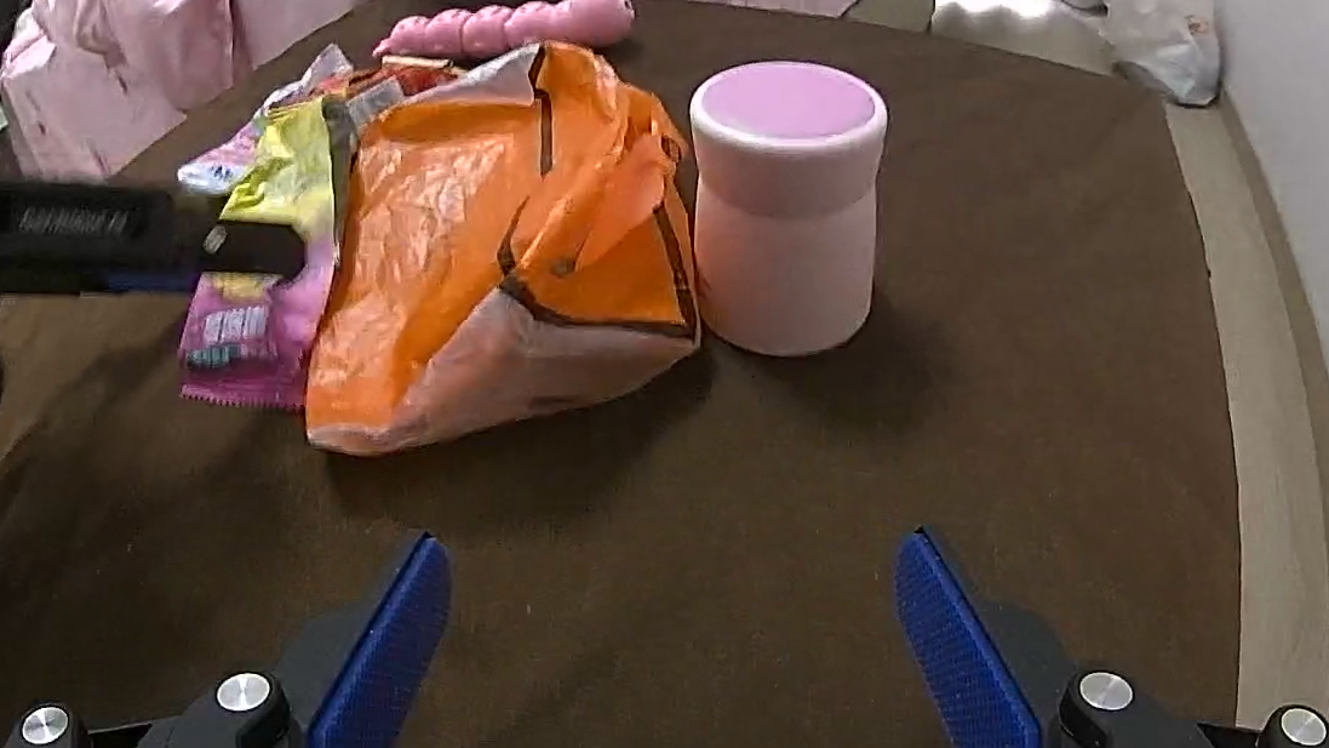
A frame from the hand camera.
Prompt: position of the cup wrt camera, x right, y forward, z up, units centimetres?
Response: (2.8, 17.7, 3.3)

